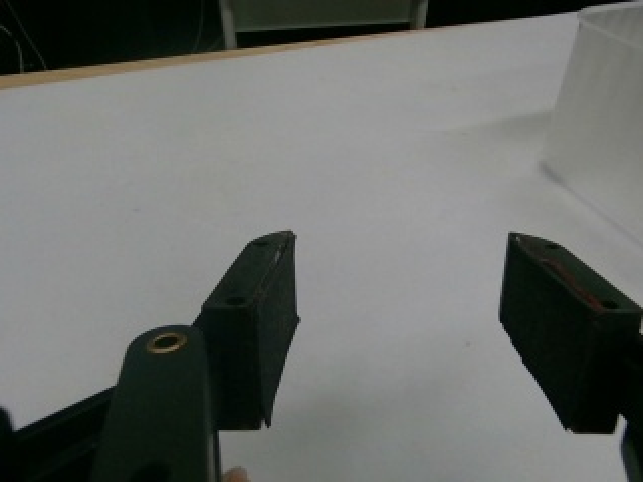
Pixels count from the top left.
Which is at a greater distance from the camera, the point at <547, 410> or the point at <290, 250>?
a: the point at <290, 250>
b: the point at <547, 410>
b
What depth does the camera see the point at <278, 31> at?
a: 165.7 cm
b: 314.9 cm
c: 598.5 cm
a
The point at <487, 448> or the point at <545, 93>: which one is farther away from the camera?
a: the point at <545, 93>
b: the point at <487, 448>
a
